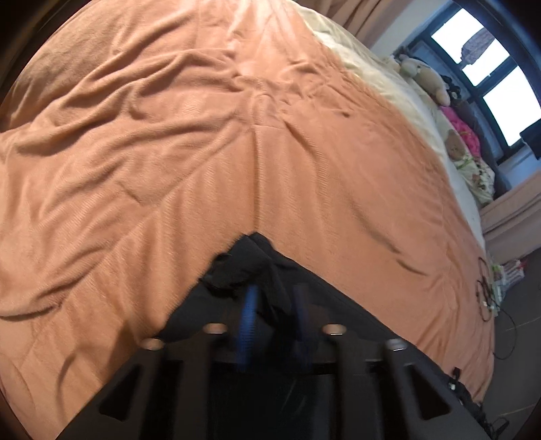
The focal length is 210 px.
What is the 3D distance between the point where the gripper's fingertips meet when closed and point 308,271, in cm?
2.9

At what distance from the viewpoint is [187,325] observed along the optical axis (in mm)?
99

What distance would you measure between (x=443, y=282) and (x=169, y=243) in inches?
14.02

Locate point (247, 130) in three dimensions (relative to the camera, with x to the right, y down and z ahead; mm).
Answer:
(-22, -94, 173)

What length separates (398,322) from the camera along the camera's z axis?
0.169m

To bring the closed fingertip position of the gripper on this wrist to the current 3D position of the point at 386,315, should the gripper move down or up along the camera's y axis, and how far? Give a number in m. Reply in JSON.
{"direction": "down", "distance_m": 0.042}

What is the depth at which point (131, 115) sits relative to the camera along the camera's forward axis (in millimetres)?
130

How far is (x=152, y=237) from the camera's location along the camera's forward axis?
114 mm

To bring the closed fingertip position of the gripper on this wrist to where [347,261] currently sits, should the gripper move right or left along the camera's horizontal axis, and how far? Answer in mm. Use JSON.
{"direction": "right", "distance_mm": 63}

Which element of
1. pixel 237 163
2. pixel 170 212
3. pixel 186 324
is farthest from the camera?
pixel 237 163

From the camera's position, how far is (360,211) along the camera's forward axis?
18.6 cm

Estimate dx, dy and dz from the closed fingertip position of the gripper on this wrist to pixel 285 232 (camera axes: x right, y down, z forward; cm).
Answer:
(1.1, -3.5, 1.9)

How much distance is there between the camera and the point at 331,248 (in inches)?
6.30

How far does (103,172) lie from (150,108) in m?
0.074

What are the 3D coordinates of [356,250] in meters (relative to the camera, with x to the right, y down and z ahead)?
(0.075, 0.015, 0.171)

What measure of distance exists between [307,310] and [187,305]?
0.220 ft

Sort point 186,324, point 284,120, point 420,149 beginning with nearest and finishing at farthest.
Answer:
1. point 186,324
2. point 284,120
3. point 420,149

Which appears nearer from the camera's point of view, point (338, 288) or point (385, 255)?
point (338, 288)

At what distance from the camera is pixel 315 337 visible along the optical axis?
0.242ft

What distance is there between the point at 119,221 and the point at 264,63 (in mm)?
275

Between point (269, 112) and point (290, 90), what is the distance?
8.3 cm

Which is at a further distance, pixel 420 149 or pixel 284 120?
pixel 420 149

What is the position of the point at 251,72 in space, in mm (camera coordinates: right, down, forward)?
(-25, -202, 203)

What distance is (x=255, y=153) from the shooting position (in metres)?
0.167

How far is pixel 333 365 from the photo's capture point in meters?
0.062

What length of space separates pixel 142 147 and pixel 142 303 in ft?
0.375

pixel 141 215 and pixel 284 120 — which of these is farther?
pixel 284 120
